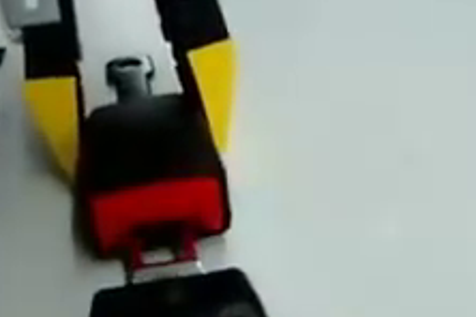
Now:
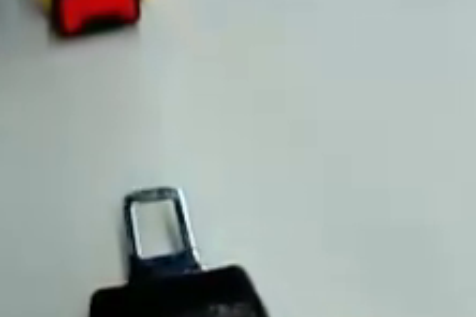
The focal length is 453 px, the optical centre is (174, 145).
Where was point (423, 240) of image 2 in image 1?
out of view
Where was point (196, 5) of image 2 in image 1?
[299, 178]
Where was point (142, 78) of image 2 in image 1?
out of view
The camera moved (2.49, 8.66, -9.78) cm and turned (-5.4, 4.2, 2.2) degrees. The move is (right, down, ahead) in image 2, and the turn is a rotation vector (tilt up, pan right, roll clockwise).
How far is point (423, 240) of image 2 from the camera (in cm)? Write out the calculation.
In image 1: out of view, so can't triangulate
Estimated depth ≈ 14.6 cm
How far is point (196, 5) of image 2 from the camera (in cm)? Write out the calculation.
In image 1: (299, 178)
Lens distortion: too large to triangulate
Estimated depth ≈ 28.7 cm
